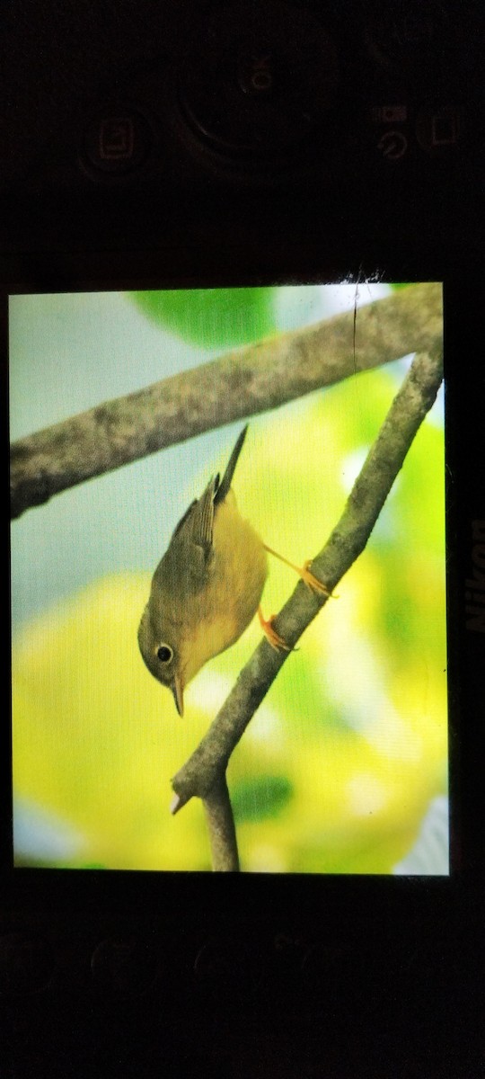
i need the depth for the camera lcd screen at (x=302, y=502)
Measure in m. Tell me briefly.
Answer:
About 0.150m from the camera.
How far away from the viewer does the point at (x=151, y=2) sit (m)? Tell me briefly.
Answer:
That's 0.149m.
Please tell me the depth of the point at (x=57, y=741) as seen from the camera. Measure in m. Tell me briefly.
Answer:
Close to 0.152m.
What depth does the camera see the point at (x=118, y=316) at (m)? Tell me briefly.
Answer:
Maybe 0.150m.
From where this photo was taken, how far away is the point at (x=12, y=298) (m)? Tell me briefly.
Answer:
Looks like 0.151m.
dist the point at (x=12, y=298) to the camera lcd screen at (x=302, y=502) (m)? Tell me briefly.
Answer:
Best guess: 0.039m.
